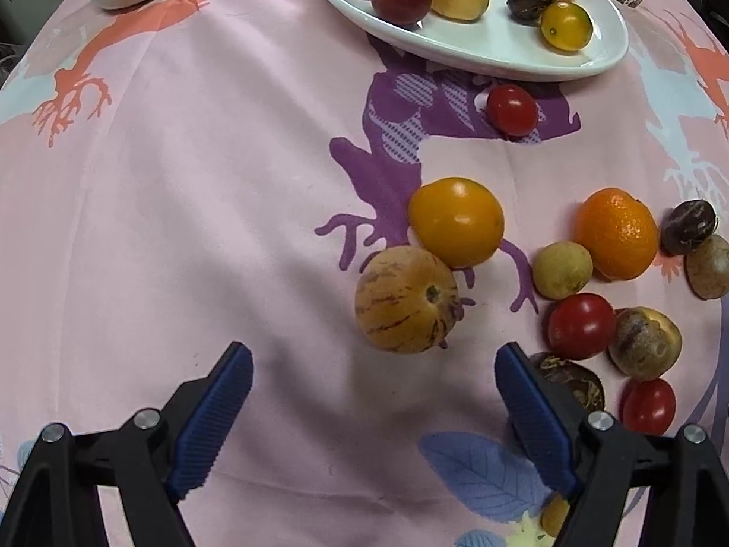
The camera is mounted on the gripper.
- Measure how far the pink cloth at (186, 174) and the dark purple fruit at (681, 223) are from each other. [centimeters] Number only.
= 27.8
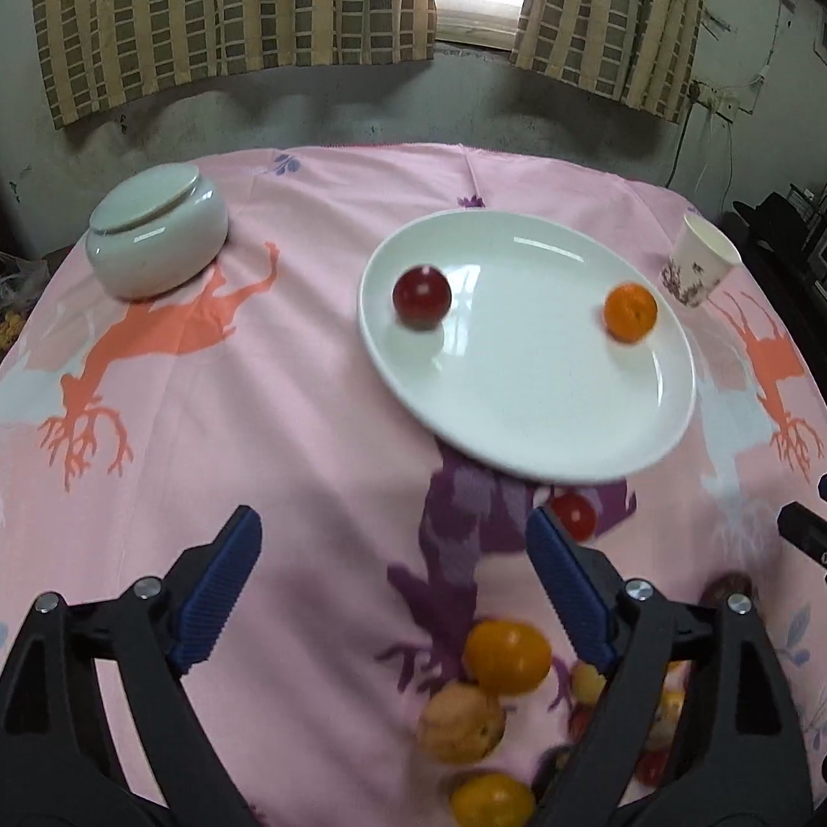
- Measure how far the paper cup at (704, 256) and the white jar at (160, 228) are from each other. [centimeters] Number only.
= 46.1
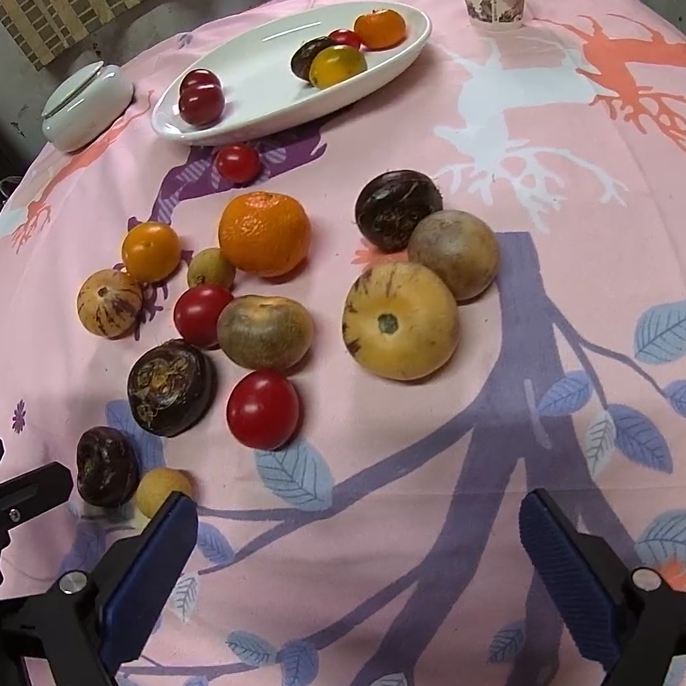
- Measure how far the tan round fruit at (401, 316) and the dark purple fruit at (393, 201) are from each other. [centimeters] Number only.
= 5.8
